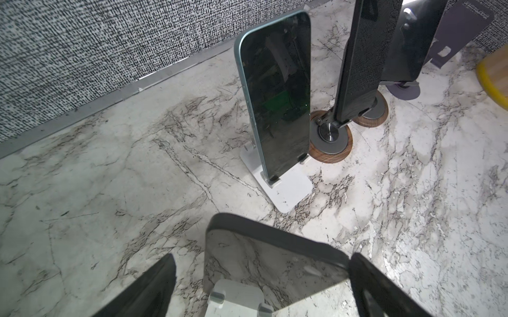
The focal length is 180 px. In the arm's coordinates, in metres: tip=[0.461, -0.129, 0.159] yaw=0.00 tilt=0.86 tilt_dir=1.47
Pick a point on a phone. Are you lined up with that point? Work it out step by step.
Phone: pixel (272, 47)
Spot straight below the gripper: (260, 265)
Offset right in the picture: about 0.008 m
Offset up in the picture: about 0.137 m
Picture right, in the arm's axes = (cos(yaw), sin(yaw)) = (cos(0.00), sin(0.00)) = (1.000, 0.000)
Picture up, in the arm's axes = (-sin(yaw), cos(yaw)) = (0.000, 1.000)
Move = offset right * picture right + offset up * picture up = 0.008 * (1.000, 0.000) + 0.137 * (0.000, 1.000) = (0.008, 0.137) m
New position = tip + move = (0.461, -0.129) + (0.008, 0.137) = (0.469, 0.008) m
Distance to move = sqrt(0.008^2 + 0.137^2) = 0.137 m
Lined up (within 0.02 m)? 0.137 >= 0.02, so no
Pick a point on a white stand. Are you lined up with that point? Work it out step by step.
White stand: pixel (290, 189)
Spot straight below the gripper: (260, 265)
Offset right in the picture: about 0.063 m
Offset up in the picture: about 0.076 m
Picture right, in the arm's axes = (cos(yaw), sin(yaw)) = (cos(0.00), sin(0.00)) = (1.000, 0.000)
Picture up, in the arm's axes = (-sin(yaw), cos(yaw)) = (0.000, 1.000)
Move = offset right * picture right + offset up * picture up = 0.063 * (1.000, 0.000) + 0.076 * (0.000, 1.000) = (0.063, 0.076) m
New position = tip + move = (0.461, -0.129) + (0.063, 0.076) = (0.524, -0.053) m
Distance to move = sqrt(0.063^2 + 0.076^2) = 0.099 m
Lined up (within 0.02 m)? 0.099 >= 0.02, so no
